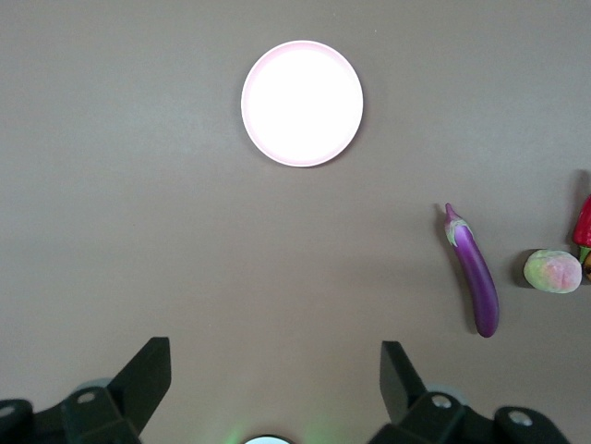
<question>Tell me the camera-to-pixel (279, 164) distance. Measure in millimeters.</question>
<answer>Pixel (279, 164) has a depth from the camera of 623 mm.</answer>
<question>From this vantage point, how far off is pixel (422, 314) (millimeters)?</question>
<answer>From the viewpoint of this photo, pixel (422, 314) is 657 mm away.</answer>
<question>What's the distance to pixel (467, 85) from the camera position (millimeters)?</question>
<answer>The z-distance from the camera to pixel (467, 85) is 587 mm.</answer>
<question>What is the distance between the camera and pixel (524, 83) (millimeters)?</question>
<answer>The distance from the camera to pixel (524, 83) is 582 mm.</answer>
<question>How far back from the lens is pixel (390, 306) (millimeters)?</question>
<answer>The distance between the lens and pixel (390, 306) is 657 mm.</answer>
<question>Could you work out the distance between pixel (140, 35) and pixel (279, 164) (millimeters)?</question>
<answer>The 3D distance between pixel (140, 35) and pixel (279, 164) comes to 317 mm.</answer>
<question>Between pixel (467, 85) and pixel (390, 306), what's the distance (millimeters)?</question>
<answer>As the crow flies, pixel (467, 85) to pixel (390, 306) is 402 mm.</answer>
